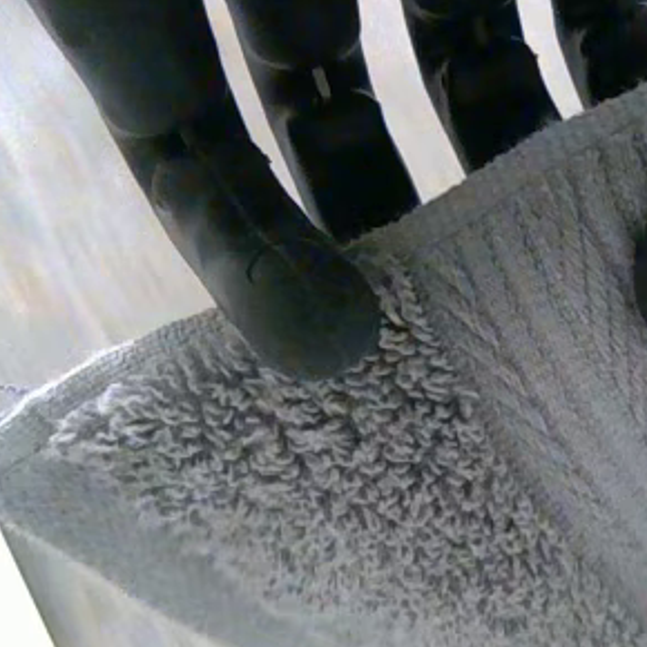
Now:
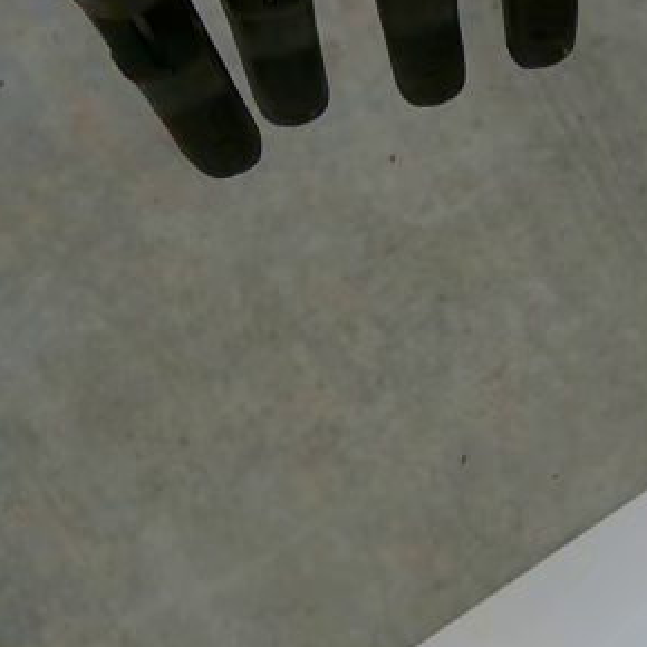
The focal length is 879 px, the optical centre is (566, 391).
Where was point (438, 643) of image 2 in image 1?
out of view
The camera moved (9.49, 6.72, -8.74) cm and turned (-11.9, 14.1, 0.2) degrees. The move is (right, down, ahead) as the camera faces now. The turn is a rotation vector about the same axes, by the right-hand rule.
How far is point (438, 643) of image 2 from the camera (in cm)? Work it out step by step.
In image 1: out of view, so can't triangulate
Estimated depth ≈ 63.2 cm
